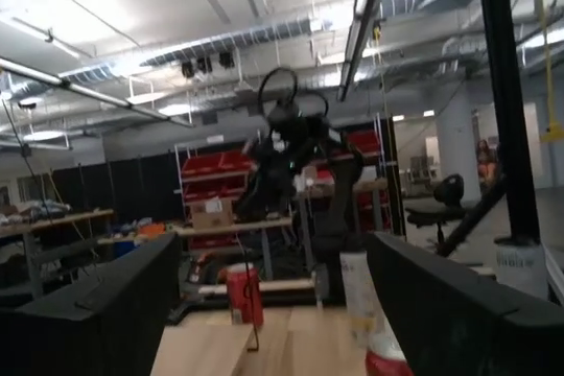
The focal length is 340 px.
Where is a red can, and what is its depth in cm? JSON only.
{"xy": [242, 282], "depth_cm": 64.3}
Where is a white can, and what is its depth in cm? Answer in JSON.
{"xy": [358, 287], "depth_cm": 53.1}
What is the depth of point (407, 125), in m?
4.59
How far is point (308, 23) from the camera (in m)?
3.47
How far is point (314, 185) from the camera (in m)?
2.36
